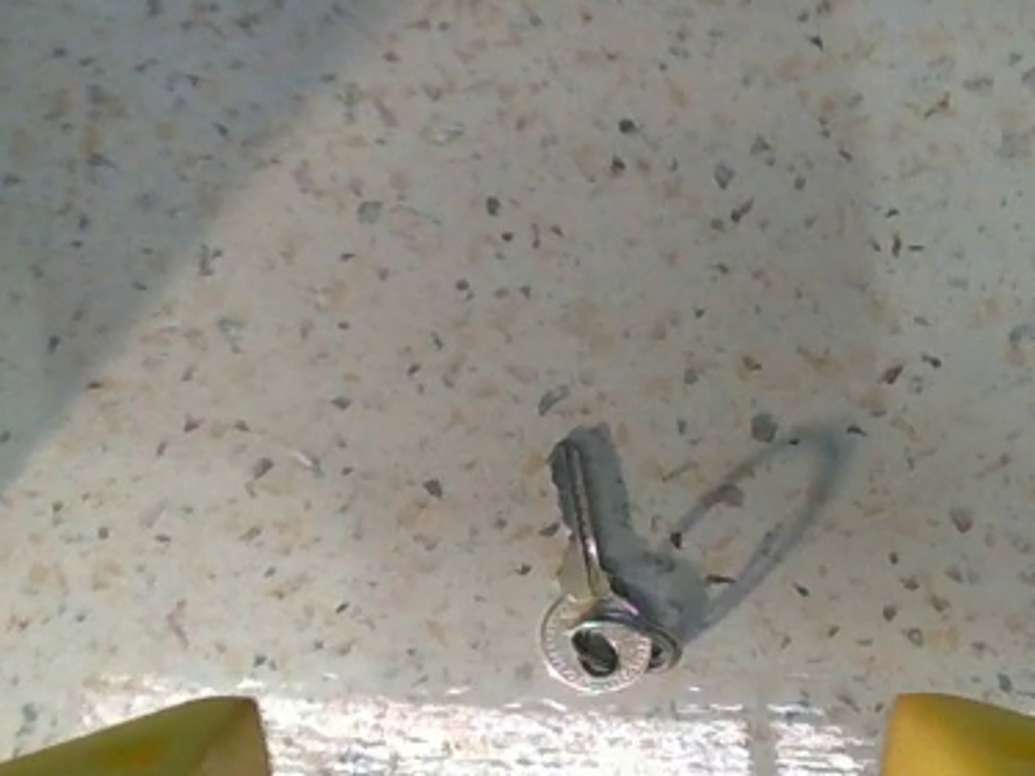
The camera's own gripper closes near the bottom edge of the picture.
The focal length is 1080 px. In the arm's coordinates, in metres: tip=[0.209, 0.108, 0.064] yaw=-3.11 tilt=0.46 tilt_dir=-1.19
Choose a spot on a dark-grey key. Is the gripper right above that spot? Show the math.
Dark-grey key: at (611, 575)
Going straight down, the gripper lands at: (642, 592)
Gap right in the picture ≈ -0.004 m
Gap up in the picture ≈ 0.002 m
Picture right, in the arm's axes = (cos(yaw), sin(yaw)) = (cos(-3.11), sin(-3.11)) = (-1.000, -0.032)
Picture up, in the arm's axes = (-sin(yaw), cos(yaw)) = (0.032, -1.000)
Move = gap right × picture right + gap up × picture up = -0.004 × (-1.000, -0.032) + 0.002 × (0.032, -1.000) = (0.004, -0.002) m
Goal = tip + move = (0.209, 0.108) + (0.004, -0.002) = (0.213, 0.106) m
Length of the move = √(0.004² + (-0.002)²) = 0.004 m
Lined up (within 0.02 m)? 0.004 < 0.02, so yes
